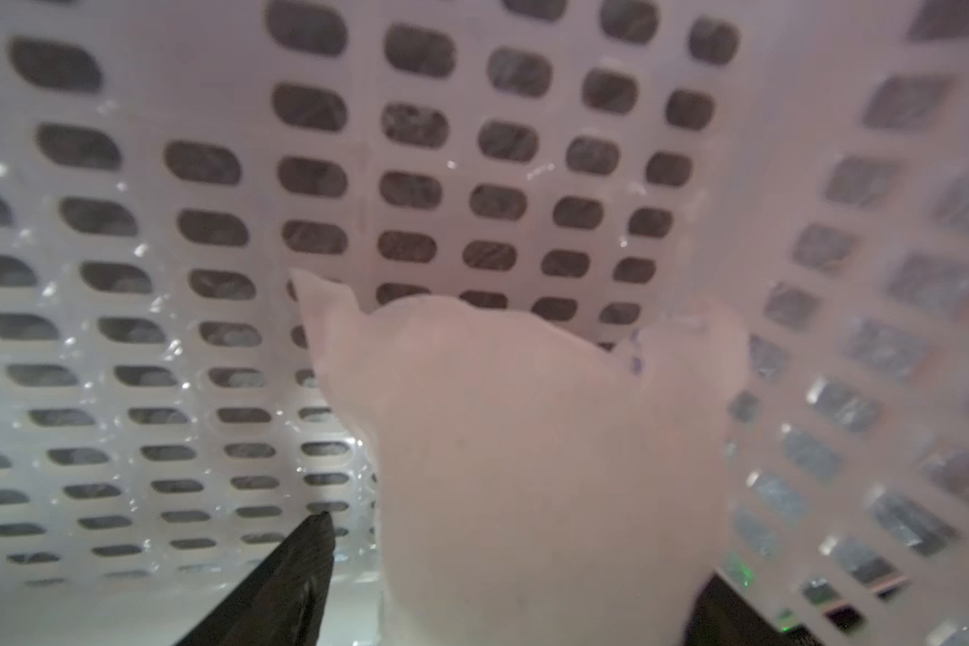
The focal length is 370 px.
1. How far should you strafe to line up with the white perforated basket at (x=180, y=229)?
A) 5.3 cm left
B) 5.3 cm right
A) 5.3 cm left
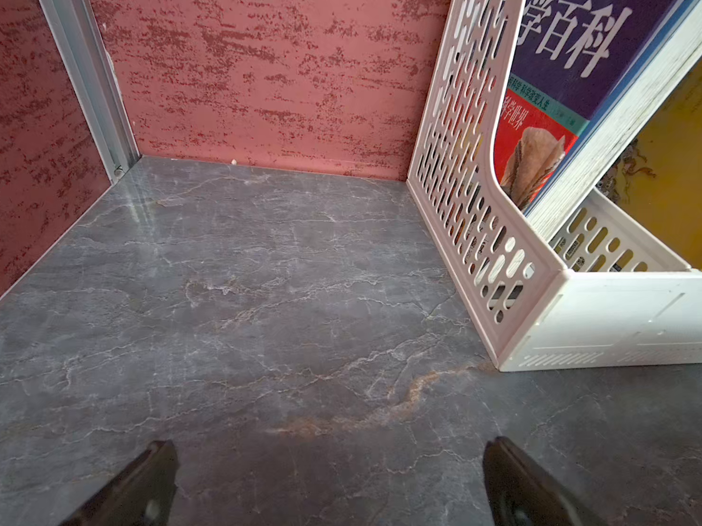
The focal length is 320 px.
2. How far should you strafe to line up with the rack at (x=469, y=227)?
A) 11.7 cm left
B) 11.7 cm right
B) 11.7 cm right
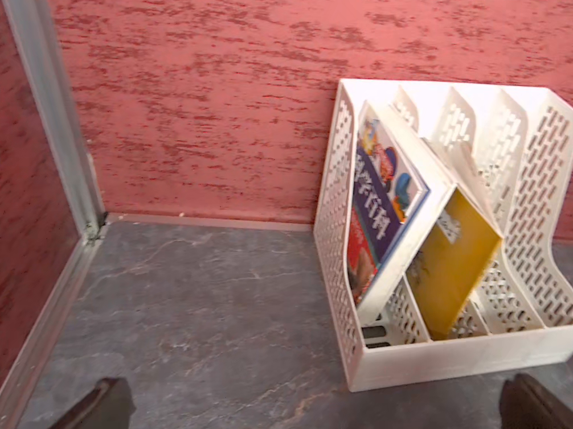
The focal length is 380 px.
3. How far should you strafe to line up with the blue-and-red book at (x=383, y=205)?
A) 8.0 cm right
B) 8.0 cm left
A) 8.0 cm right
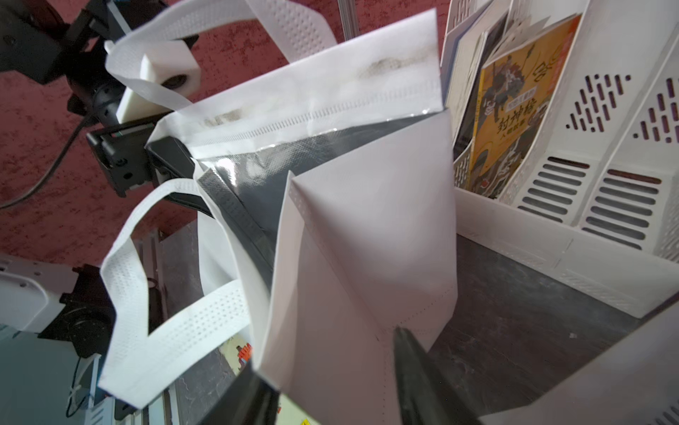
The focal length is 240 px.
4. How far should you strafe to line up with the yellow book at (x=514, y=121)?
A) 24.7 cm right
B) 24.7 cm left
A) 24.7 cm right
